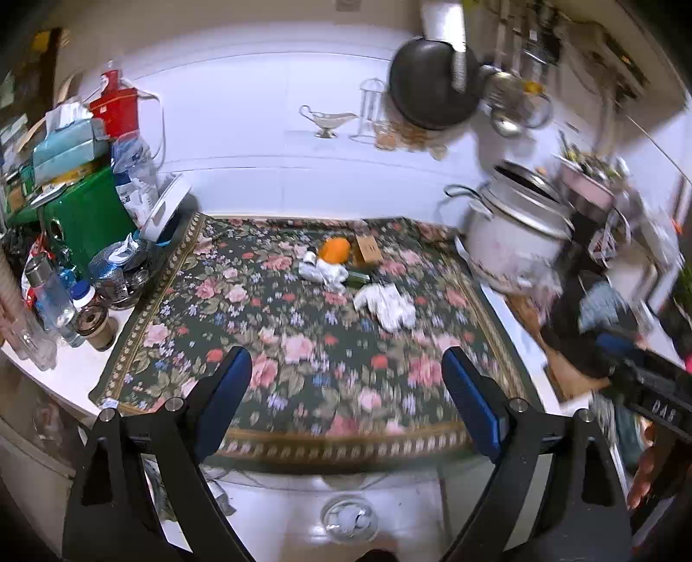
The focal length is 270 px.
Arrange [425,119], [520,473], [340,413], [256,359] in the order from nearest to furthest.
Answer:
[520,473] < [340,413] < [256,359] < [425,119]

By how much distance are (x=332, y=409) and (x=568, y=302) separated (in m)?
0.50

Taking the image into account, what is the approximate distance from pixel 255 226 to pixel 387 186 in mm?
352

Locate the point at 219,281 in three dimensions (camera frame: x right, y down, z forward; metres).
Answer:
(-0.257, 0.004, 0.500)

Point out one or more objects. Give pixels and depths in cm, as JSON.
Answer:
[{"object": "crumpled white tissue", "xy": [386, 305], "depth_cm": 44.4}, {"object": "orange peel", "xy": [334, 250], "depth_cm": 56.5}, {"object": "floral cloth", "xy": [302, 345], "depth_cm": 40.9}, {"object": "crumpled white wrapper", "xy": [321, 272], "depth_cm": 51.1}, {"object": "small brown cardboard box", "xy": [368, 250], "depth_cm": 53.5}]

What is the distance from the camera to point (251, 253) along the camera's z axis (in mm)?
582

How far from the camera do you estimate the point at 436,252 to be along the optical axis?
674 millimetres

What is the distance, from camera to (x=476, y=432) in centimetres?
7.3

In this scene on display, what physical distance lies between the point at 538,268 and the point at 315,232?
1.818 ft

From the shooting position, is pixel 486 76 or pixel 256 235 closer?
pixel 486 76

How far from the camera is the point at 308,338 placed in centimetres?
42.2

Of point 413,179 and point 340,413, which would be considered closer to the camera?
point 340,413

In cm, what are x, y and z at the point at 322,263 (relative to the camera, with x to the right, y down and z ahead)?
(-4.8, -3.1, 53.0)

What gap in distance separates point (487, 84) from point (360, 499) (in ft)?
4.32

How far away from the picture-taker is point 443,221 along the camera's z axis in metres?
0.70

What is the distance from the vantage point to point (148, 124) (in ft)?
1.48

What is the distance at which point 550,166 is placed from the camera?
58.3 centimetres

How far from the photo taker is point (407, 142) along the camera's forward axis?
0.56 m
